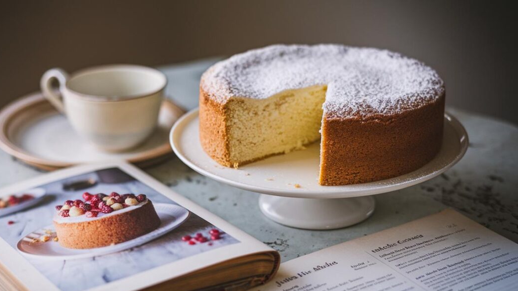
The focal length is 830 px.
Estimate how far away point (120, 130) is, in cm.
73.1
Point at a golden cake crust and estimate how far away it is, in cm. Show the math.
Pixel: (347, 109)
Opposite edges: (200, 89), (441, 124)
Span in pixels = √((441 - 200)² + (124 - 89)²) = 244 px
Real span ≈ 18.6 cm
Distance from the camera = focal length × real span / span in pixels = 830 × 18.6 / 244 = 63.3 cm
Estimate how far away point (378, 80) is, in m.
0.67
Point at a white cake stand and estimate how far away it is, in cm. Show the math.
Pixel: (301, 185)
Opposite edges: (172, 149), (451, 166)
Span in pixels = √((451 - 172)² + (166 - 149)²) = 280 px
Real span ≈ 21.6 cm
Distance from the camera = focal length × real span / span in pixels = 830 × 21.6 / 280 = 64.0 cm
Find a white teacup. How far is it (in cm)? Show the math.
Pixel: (108, 103)
Opposite edges: (42, 92), (158, 110)
Span in pixels = √((158 - 42)² + (110 - 92)²) = 117 px
Real span ≈ 10.5 cm
Distance from the camera = focal length × real span / span in pixels = 830 × 10.5 / 117 = 74.5 cm
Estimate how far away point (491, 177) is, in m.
0.70
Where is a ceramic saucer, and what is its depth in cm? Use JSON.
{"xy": [60, 141], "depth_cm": 78.1}
